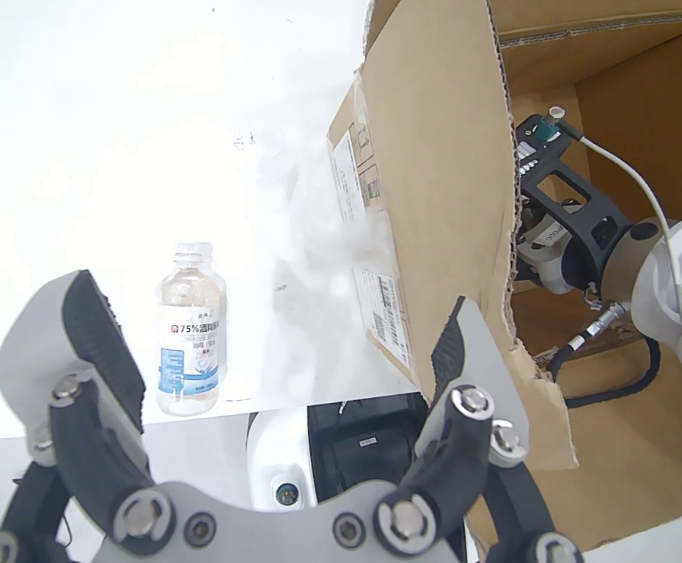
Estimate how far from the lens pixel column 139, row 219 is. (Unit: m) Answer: 0.356 m
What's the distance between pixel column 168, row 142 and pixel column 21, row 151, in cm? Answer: 16.3 cm
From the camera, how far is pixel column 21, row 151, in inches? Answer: 12.5 in
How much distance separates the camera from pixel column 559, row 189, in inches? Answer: 16.8 in
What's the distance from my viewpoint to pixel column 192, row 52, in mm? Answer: 347 mm
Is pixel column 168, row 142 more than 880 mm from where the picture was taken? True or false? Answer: False
